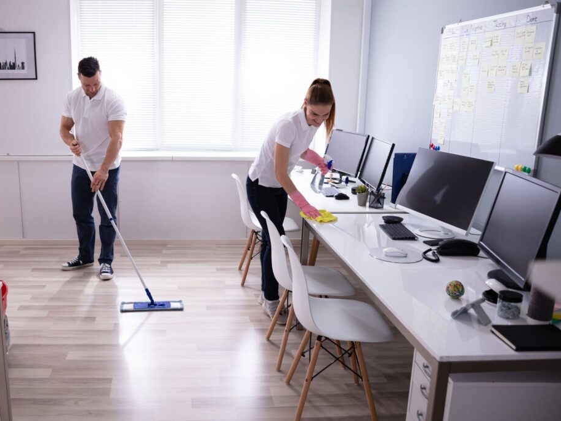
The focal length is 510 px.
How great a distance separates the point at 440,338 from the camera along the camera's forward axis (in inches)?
59.9

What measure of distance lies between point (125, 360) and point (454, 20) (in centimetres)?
278

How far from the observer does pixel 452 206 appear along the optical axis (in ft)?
7.98

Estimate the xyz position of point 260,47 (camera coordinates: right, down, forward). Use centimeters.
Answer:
(-19, -156, 491)

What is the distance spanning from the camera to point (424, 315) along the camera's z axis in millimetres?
1682

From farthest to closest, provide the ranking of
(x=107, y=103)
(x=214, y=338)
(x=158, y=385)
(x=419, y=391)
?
(x=107, y=103), (x=214, y=338), (x=158, y=385), (x=419, y=391)

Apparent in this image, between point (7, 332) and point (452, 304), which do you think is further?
point (7, 332)

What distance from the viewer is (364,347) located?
294 cm

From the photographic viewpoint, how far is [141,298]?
3539 mm

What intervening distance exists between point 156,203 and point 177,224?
0.28 metres

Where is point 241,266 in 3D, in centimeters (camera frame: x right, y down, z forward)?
(-32, 46, 421)

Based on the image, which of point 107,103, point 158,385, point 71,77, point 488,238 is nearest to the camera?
point 488,238

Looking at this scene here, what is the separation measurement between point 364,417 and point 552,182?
1.36 meters

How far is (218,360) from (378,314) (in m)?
0.96

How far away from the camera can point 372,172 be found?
138 inches

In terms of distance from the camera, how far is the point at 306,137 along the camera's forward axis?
2.88 meters

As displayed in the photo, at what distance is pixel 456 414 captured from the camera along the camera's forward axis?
4.85 ft

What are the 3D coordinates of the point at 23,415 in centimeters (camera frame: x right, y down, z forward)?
(-113, 90, 223)

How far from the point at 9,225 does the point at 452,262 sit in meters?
4.04

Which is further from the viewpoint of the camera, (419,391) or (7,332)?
(7,332)

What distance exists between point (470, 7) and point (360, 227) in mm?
1455

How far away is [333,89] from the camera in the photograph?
4.84 meters

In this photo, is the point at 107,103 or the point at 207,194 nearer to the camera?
the point at 107,103
